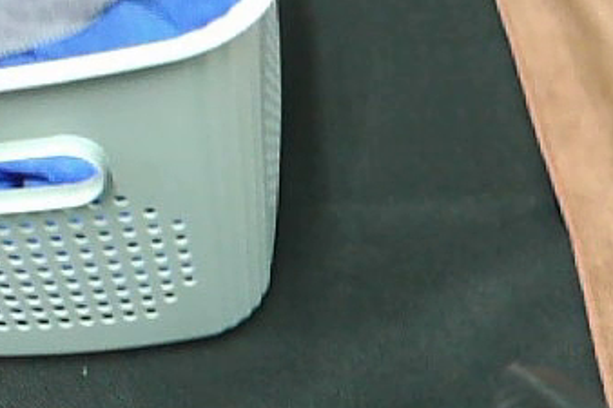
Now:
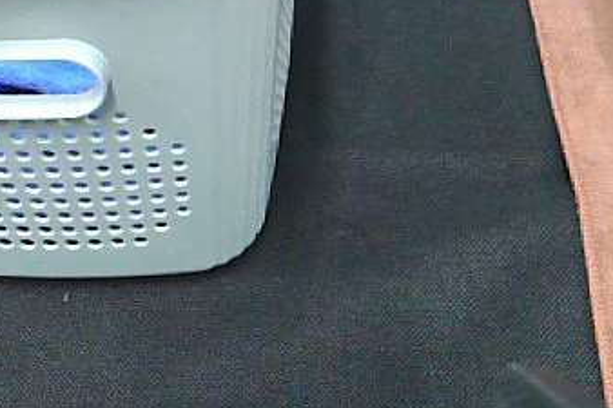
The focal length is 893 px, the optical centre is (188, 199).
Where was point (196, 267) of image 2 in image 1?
[207, 332]
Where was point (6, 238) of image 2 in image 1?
[22, 320]
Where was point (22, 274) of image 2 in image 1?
[41, 352]
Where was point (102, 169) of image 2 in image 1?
[108, 249]
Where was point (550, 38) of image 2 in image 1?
[532, 78]
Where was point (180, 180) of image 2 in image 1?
[183, 253]
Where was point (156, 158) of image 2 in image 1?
[159, 235]
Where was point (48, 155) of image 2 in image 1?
[55, 240]
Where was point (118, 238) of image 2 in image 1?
[129, 311]
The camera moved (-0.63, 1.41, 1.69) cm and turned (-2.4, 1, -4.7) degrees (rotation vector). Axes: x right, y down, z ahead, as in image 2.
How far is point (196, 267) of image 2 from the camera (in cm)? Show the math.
Match in image 1: (207, 332)
Lens distortion: small
With the camera's turn undone = (207, 332) rotated by (2.4, -1, 4.7) degrees = (182, 294)
Disparity in y = 294 - 267 = 27 px
Pixels from centre = 294 - 199 = 95 px
Depth = (focal length * move down - pixels from centre * move ahead) / disparity = (893 * 1.41 - 95 * 1.69) / 27 = (1259.13 - 160.55) / 27 = 1098.58 / 27 = 40.7 cm
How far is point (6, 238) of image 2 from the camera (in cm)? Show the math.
Match in image 1: (22, 320)
Lens distortion: small
With the camera's turn undone = (22, 320) rotated by (2.4, -1, 4.7) degrees = (-1, 268)
Disparity in y = 268 - 238 = 30 px
Pixels from centre = 268 - 199 = 69 px
Depth = (focal length * move down - pixels from centre * move ahead) / disparity = (893 * 1.41 - 69 * 1.69) / 30 = (1259.13 - 116.61) / 30 = 1142.52 / 30 = 38.1 cm
